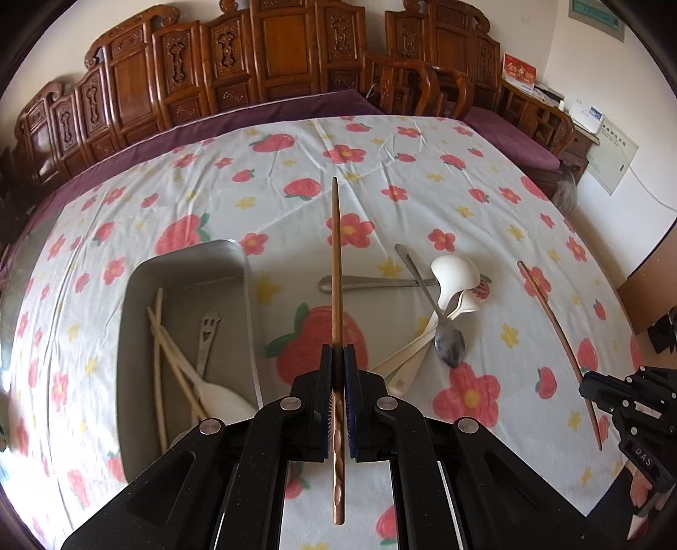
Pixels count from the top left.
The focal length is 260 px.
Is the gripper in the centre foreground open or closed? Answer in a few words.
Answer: Closed on a chopstick
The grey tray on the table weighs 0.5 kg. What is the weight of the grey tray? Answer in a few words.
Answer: 0.5 kg
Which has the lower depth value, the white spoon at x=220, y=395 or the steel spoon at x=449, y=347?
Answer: the white spoon
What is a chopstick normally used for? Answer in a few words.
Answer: Picking up food
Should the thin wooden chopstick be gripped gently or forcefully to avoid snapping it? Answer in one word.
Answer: Gently
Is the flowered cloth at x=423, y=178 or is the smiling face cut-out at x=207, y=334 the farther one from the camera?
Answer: the flowered cloth
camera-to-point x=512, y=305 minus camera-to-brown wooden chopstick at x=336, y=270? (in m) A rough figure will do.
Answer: ~0.09 m
